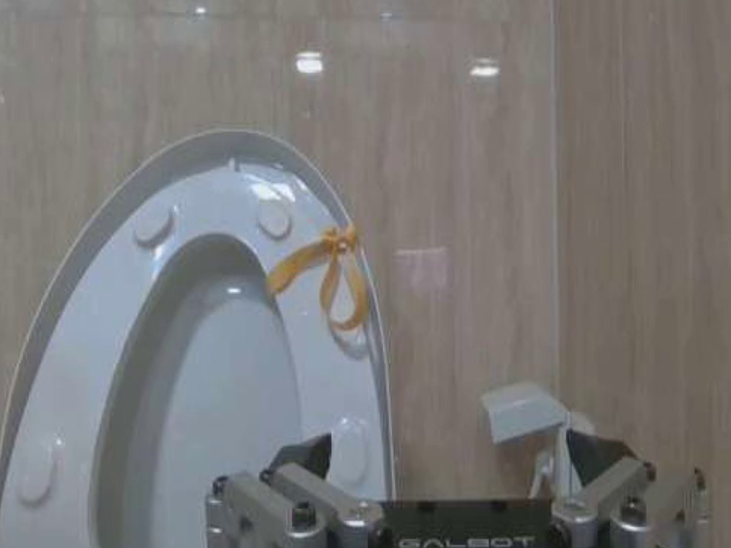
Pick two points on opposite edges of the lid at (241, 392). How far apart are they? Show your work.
Physical size ≈ 38.0 cm
Edges: (11, 392), (388, 392)
Apparent size = 388 - 11 = 377 px
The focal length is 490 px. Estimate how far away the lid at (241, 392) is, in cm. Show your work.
Distance from the camera = focal length * physical size / apparent size = 490 * 38.0 / 377 = 49.4 cm
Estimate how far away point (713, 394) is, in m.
0.427
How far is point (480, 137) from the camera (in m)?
0.832
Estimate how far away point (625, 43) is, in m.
0.590
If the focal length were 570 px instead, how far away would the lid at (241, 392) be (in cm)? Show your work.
Distance from the camera = focal length * physical size / apparent size = 570 * 38.0 / 377 = 57.5 cm
